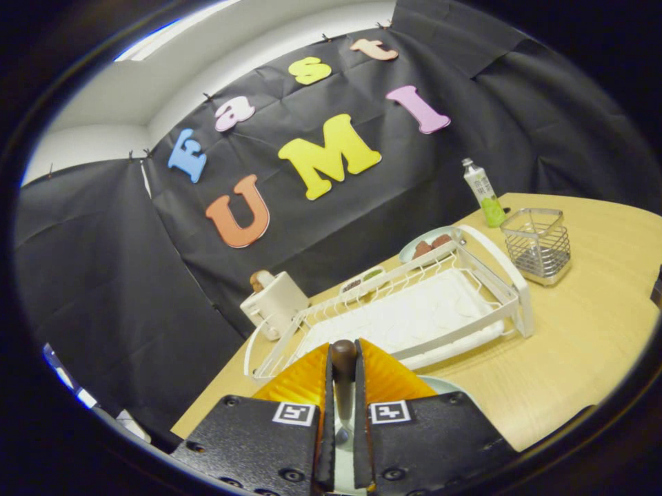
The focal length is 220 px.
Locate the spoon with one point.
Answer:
[343, 372]

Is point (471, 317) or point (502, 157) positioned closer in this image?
point (471, 317)

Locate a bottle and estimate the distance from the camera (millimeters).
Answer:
(483, 193), 463 millimeters

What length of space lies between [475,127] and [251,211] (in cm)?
111.1

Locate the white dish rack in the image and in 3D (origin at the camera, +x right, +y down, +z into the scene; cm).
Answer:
(420, 311), at (15.8, 12.8, 35.7)

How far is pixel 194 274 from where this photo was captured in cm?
95.7

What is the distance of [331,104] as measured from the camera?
80.7 cm

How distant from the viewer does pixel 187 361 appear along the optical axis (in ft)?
2.26

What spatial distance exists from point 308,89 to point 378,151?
0.53 meters

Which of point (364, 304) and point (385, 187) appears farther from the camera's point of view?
point (385, 187)

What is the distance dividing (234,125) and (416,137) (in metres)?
0.86

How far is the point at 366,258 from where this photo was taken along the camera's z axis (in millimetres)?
884

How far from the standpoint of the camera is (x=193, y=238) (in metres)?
0.94

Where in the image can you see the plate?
[449, 384]

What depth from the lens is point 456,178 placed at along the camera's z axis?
2.515 feet

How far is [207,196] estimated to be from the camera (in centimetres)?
93.3

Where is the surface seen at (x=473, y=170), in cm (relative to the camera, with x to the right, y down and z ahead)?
(37.0, -23.9, 46.3)

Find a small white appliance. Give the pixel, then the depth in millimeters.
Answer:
(273,300), 576 millimeters

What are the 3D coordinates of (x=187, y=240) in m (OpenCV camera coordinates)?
(-0.715, -0.046, 0.939)

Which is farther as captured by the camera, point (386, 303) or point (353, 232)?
point (353, 232)

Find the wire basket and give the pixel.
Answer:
(536, 244)

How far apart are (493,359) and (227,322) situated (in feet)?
3.68

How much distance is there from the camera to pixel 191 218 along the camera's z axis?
3.093 ft
